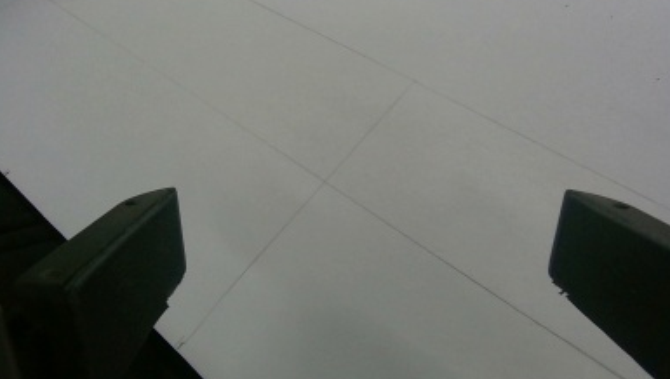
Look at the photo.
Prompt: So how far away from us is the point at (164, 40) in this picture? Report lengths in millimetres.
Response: The point at (164, 40) sits about 269 millimetres away.

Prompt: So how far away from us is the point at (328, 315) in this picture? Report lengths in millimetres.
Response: The point at (328, 315) sits about 177 millimetres away.

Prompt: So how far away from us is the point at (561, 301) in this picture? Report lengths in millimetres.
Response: The point at (561, 301) sits about 176 millimetres away.

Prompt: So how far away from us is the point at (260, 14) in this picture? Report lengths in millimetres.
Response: The point at (260, 14) sits about 278 millimetres away.

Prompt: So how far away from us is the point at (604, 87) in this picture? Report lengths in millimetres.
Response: The point at (604, 87) sits about 235 millimetres away.

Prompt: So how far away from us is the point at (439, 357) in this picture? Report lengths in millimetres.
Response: The point at (439, 357) sits about 167 millimetres away.

